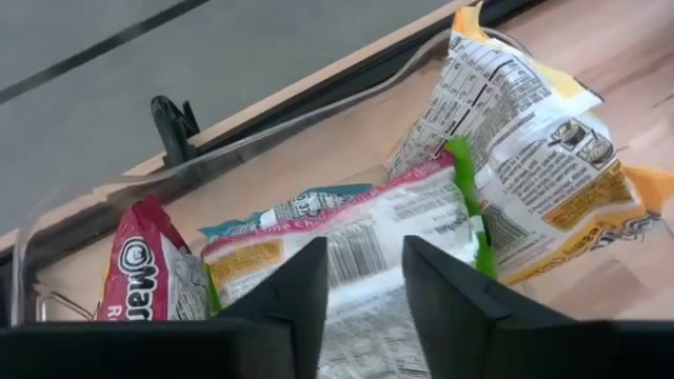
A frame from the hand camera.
Gripper-frame vertical error to the packet at (562, 204)?
0.006 m up
Looking at the gripper, is the packet at (562, 204) off to its left or its right?
right
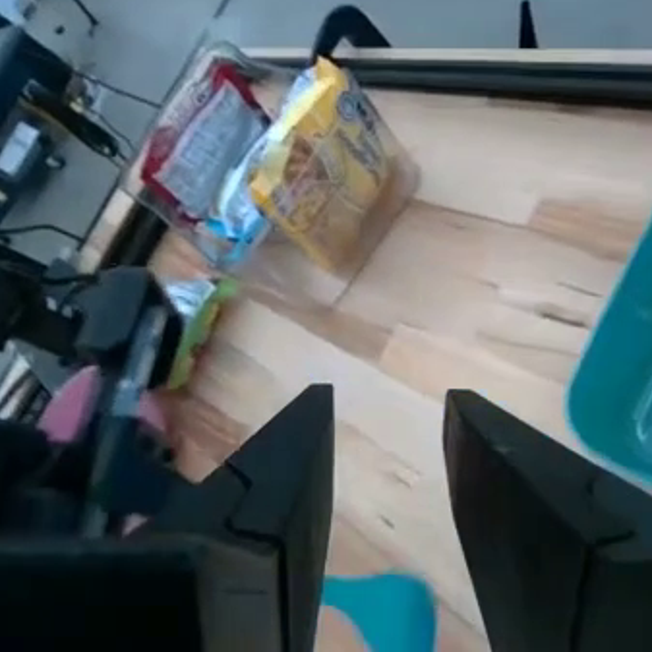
Looking at the gripper, is the small teal bin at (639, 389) off to its left or its right?
right
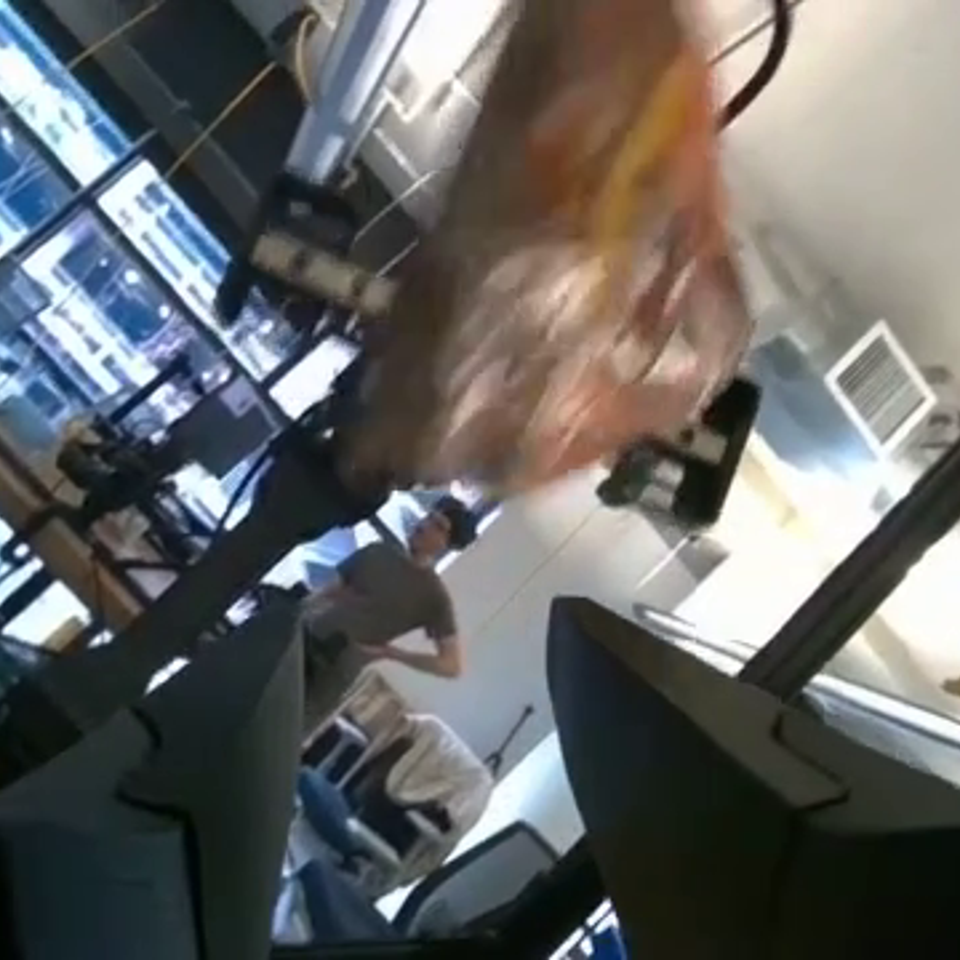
Looking at the gripper, is the bag at (558, 337) off to its left or its right?
right
